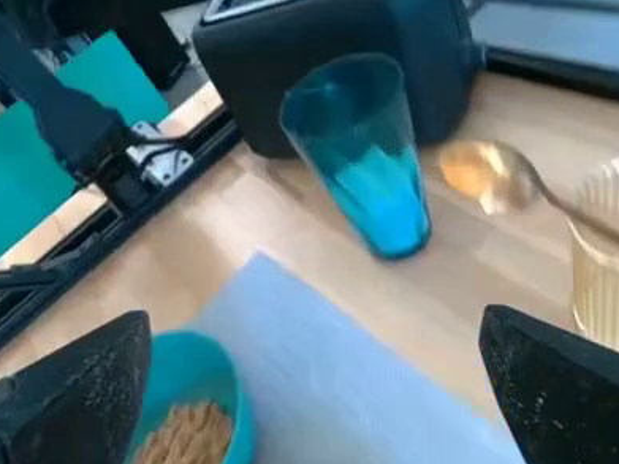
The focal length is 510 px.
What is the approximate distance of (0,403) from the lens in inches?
2.40

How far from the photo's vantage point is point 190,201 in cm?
64.7

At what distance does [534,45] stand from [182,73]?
6.482ft

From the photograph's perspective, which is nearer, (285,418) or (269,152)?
(285,418)

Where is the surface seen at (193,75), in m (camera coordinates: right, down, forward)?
(-0.689, -0.929, 3.020)

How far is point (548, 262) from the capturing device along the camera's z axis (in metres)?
0.402

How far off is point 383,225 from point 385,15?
0.559 feet

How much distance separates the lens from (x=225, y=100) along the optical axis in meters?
0.550

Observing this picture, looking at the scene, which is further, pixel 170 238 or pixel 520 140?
pixel 170 238

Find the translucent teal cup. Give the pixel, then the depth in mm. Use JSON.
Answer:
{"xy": [372, 152], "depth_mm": 364}

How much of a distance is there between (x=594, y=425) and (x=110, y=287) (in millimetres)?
596

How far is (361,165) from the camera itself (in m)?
0.370

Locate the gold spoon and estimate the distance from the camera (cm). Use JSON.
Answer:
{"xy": [483, 168], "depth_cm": 27.5}

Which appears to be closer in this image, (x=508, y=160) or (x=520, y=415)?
(x=520, y=415)

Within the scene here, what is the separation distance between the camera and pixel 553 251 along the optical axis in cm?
40.6

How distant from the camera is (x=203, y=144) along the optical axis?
69.8 cm

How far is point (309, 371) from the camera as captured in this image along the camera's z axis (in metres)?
0.418

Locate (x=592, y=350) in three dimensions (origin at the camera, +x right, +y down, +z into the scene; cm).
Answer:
(4.6, 1.9, 8.6)

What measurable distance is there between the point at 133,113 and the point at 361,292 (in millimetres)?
1738
